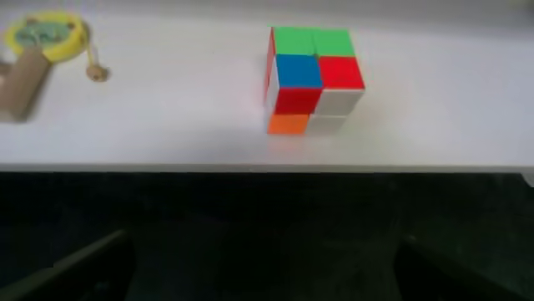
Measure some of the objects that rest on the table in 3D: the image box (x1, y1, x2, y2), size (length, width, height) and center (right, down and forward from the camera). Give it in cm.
1. colorful puzzle cube: [264, 27, 365, 135]; [5.3, 5.2, 5.1]; [2.5, -4.3, 18.7] cm

